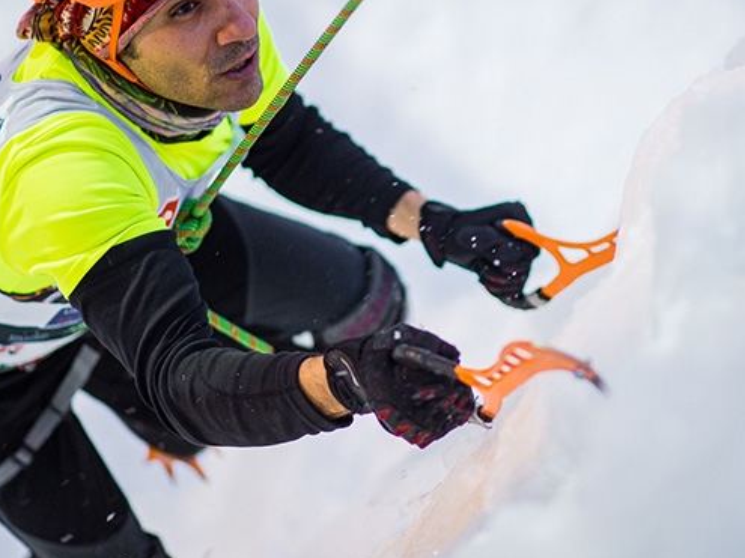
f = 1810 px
From the camera's viewpoint, is the black pants at <68, 463> closer in than the black glove at <399, 385>? (yes/no)
No
From the camera's viewpoint, is the ice axe at <501, 372> closer in than the spot at pixel <240, 488>? (yes/no)
Yes
From the camera's viewpoint, is the spot at pixel <738, 327> closer in than the spot at pixel <112, 87>? (yes/no)
Yes
Work out how far the black glove at <399, 385> is from the ice axe at <501, 372>. I need it in feet.
0.3
If you measured straight from the black pants at <68, 463> to the spot at pixel <112, 87> with a ruler, what would you get in feet?
1.9
